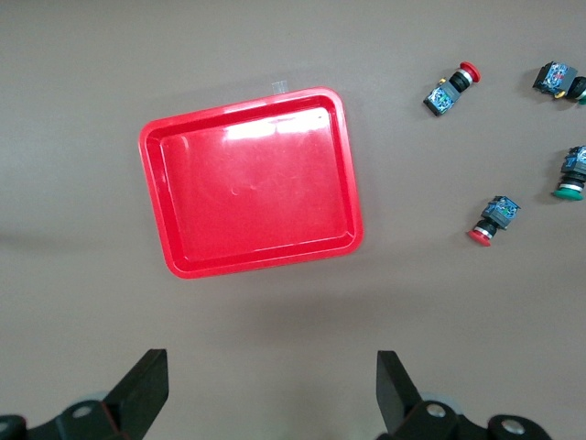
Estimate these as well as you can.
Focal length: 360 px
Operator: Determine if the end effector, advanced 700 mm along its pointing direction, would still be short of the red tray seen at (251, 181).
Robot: No.
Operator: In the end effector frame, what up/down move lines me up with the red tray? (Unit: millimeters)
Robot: Looks like 96 mm up.
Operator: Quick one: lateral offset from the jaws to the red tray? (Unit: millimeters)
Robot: Around 64 mm to the left.
